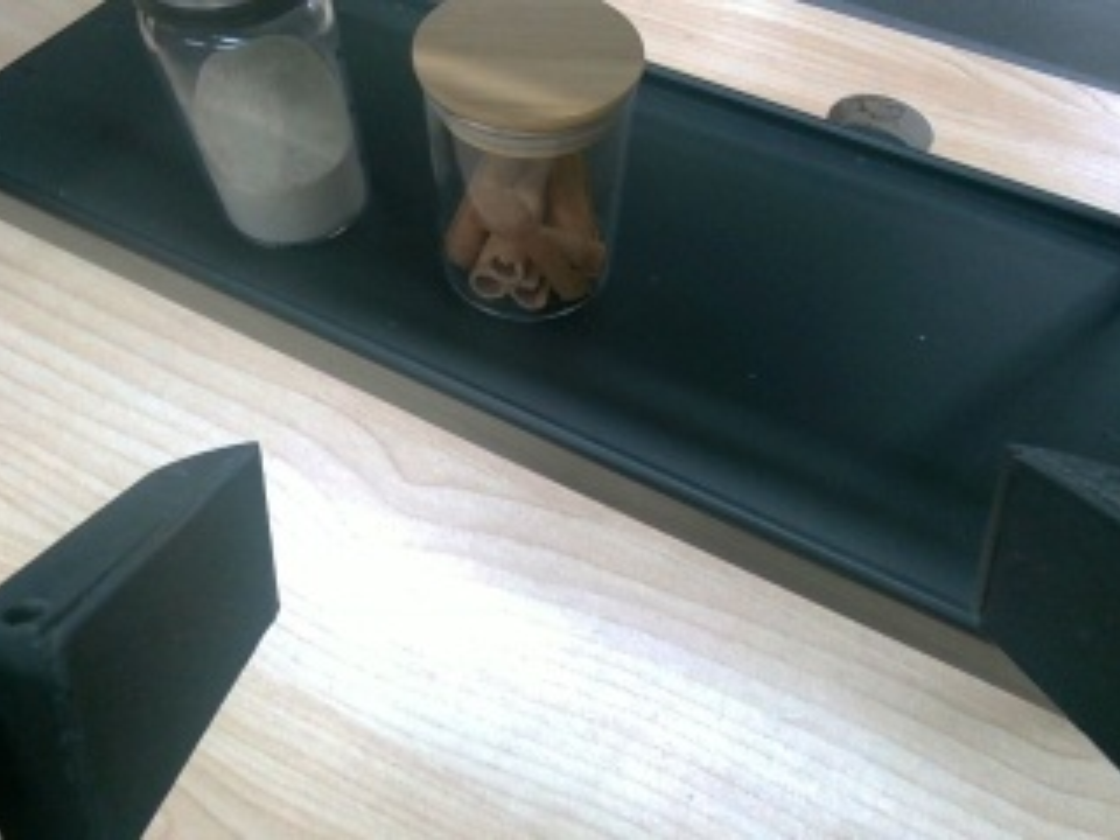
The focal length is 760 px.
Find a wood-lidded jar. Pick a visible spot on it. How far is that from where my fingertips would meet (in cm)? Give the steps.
Where the fingertips would meet: pixel (615, 463), depth ≈ 11.2 cm
Wood-lidded jar: pixel (526, 64), depth ≈ 21.0 cm
Ahead = object depth - fingertip depth = 21.0 - 11.2 = 9.8 cm
Right of the fingertips ≈ -1.7 cm
Down from the fingertips ≈ -10.4 cm
Total distance = √(ahead² + right² + down²) = √(9.8² + (-1.7)² + (-10.4)²) = 14.4 cm
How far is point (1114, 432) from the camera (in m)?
0.26
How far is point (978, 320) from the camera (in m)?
0.28
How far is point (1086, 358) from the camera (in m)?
0.27
